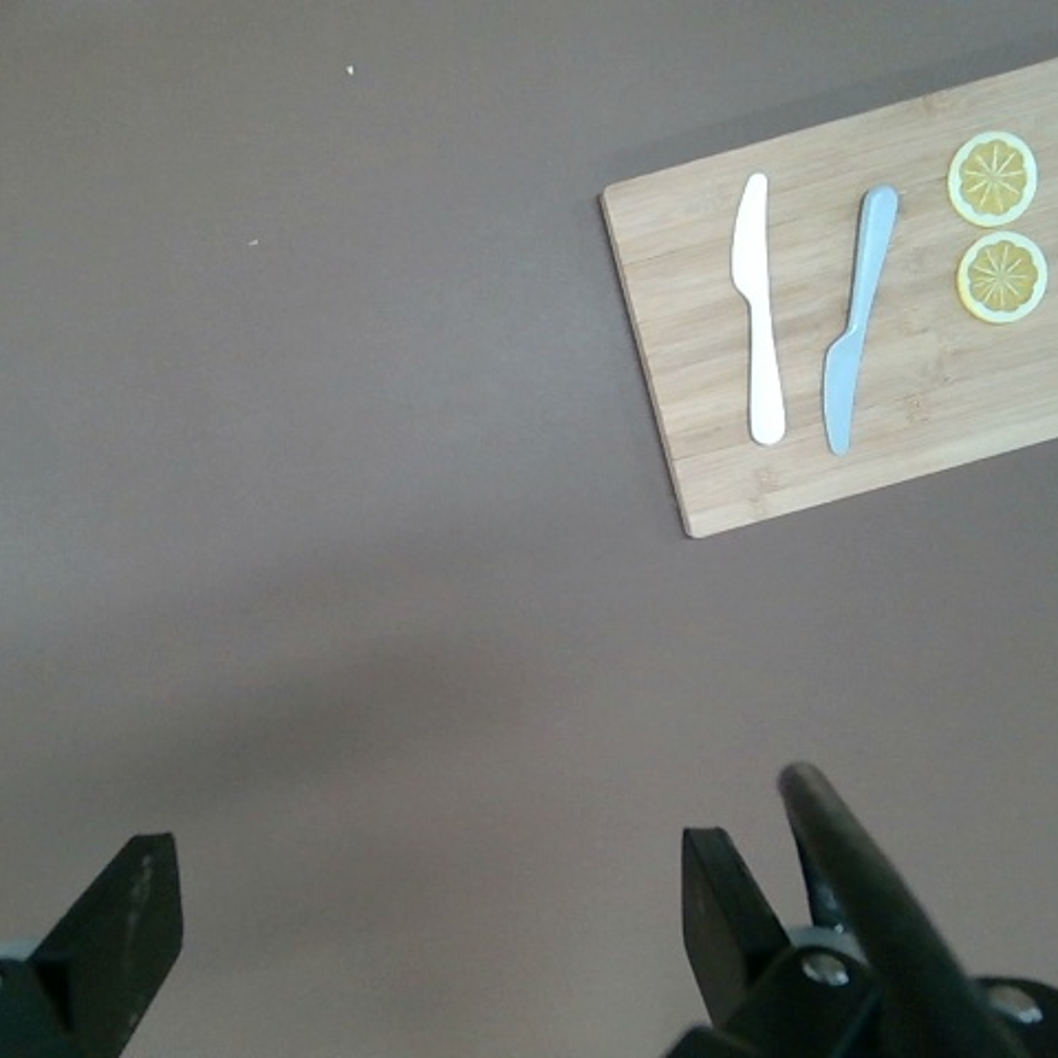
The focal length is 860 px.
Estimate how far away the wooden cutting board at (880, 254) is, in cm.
56.0
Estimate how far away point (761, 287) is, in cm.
55.2
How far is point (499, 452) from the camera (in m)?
0.579
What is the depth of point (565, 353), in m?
0.571
